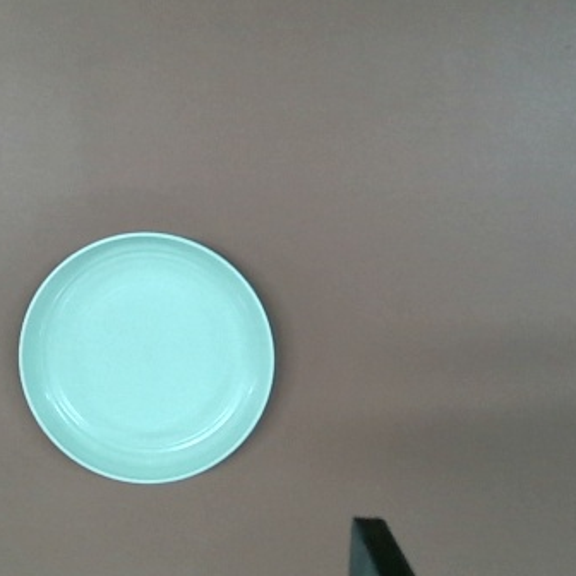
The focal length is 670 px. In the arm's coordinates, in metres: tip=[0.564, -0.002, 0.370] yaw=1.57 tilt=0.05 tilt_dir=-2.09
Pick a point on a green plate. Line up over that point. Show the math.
Green plate: at (146, 359)
Where the gripper would land: (208, 324)
Gap right in the image ~ -0.051 m
Gap up in the image ~ -0.028 m
Image right, in the arm's axes = (cos(yaw), sin(yaw)) = (cos(1.57), sin(1.57)) = (0.001, 1.000)
Image up, in the arm's axes = (-sin(yaw), cos(yaw)) = (-1.000, 0.001)
Move = gap right * image right + gap up * image up = -0.051 * (0.001, 1.000) + (-0.028) * (-1.000, 0.001) = (0.028, -0.051) m
Goal = tip + move = (0.564, -0.002) + (0.028, -0.051) = (0.592, -0.053) m
Distance to move = sqrt(0.028**2 + (-0.051)**2) = 0.058 m
Lined up before the move (within 0.02 m)? 0.058 >= 0.02, so no
